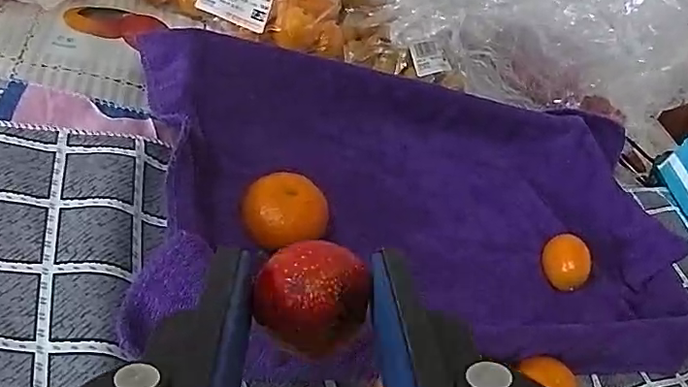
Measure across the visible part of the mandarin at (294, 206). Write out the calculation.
Real size ≈ 4.2 cm
Edges: (240, 219), (326, 199)
Size in the image = √((326 − 240)² + (219 − 199)²) = 88 px
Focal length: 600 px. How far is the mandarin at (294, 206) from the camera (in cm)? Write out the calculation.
Depth = focal length × real size / size in the image = 600 × 4.2 / 88 = 28.6 cm
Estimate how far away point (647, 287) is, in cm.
35.2
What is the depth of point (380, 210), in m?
0.343
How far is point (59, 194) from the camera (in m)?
0.266
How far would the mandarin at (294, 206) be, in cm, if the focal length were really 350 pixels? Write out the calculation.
Depth = focal length × real size / size in the image = 350 × 4.2 / 88 = 16.7 cm
